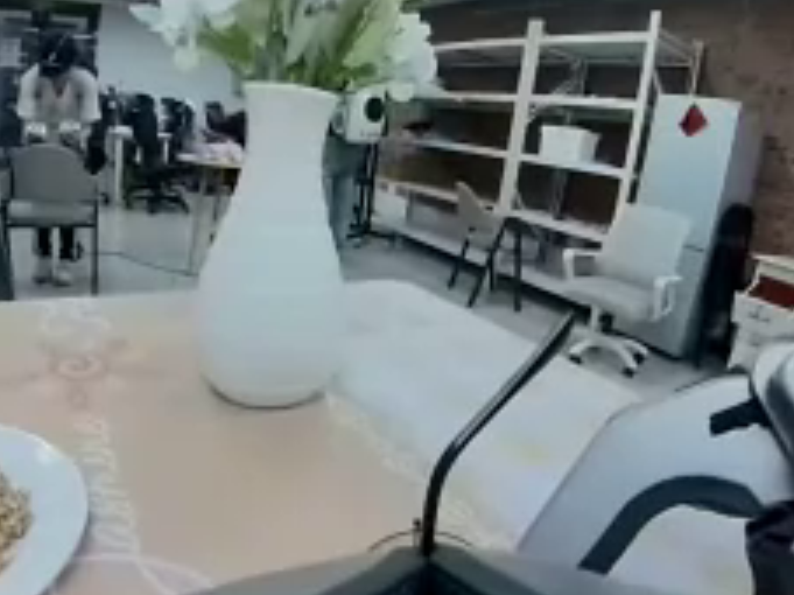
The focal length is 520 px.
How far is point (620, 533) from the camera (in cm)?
13.1
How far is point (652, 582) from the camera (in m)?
0.226
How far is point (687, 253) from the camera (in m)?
2.914
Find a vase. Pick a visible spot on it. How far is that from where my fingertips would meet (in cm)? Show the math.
Where the fingertips would meet: at (456, 531), depth ≈ 11.0 cm
Vase: at (271, 288), depth ≈ 30.9 cm
Forward = object depth - fingertip depth = 30.9 - 11.0 = 19.9 cm
Right of the fingertips ≈ -9.7 cm
Down from the fingertips ≈ -5.4 cm
Total distance = √(forward² + right² + down²) = √(19.9² + (-9.7)² + (-5.4)²) = 22.8 cm
